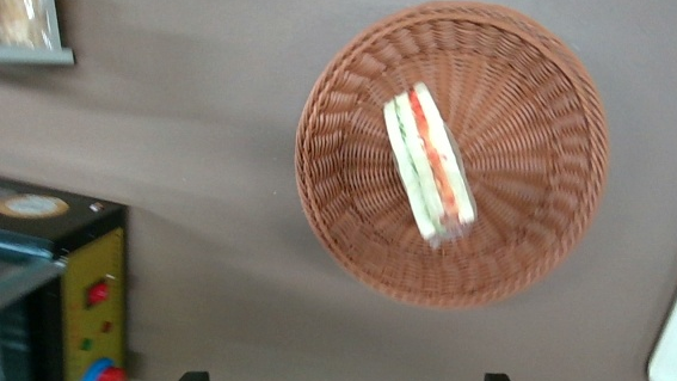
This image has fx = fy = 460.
Query: Does the basket fit in 22 cm of space side to side?
1: Yes
2: No
Result: 2: No
Query: What's the camera depth reading for the basket?
1: 45.6 cm
2: 21.8 cm
3: 95.7 cm
4: 200.6 cm
Result: 1: 45.6 cm
